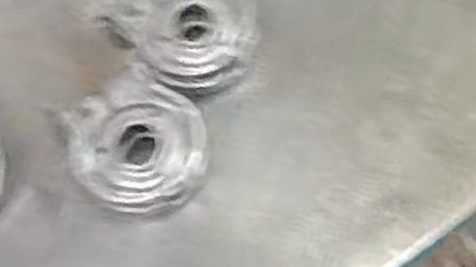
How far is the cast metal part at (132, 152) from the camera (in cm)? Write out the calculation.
Opposite edges: (65, 140), (207, 140)
Real span ~ 12.1 cm
Apparent span = 207 - 65 = 142 px
Focal length ~ 760 px
Depth = focal length * real span / apparent span = 760 * 12.1 / 142 = 64.8 cm
